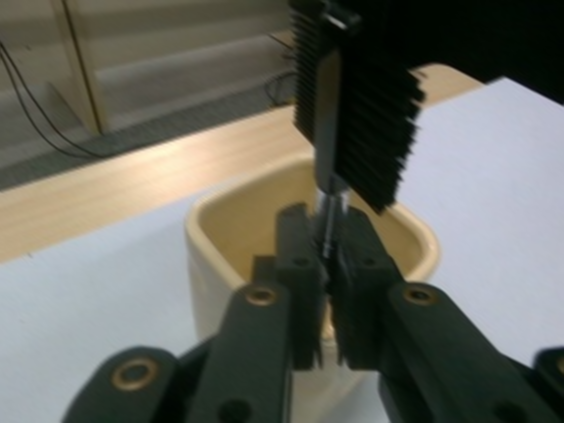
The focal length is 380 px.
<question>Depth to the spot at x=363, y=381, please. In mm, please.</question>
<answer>217 millimetres</answer>
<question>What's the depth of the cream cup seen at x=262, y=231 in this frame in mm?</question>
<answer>194 millimetres</answer>
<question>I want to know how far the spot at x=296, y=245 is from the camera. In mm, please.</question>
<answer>87 millimetres</answer>
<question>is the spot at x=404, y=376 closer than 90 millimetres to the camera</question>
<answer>yes</answer>
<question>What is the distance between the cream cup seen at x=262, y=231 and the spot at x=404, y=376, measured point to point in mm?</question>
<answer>130 millimetres</answer>
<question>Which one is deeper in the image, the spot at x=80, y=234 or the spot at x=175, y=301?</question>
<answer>the spot at x=80, y=234</answer>
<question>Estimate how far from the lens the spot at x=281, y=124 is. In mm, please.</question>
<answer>429 millimetres</answer>
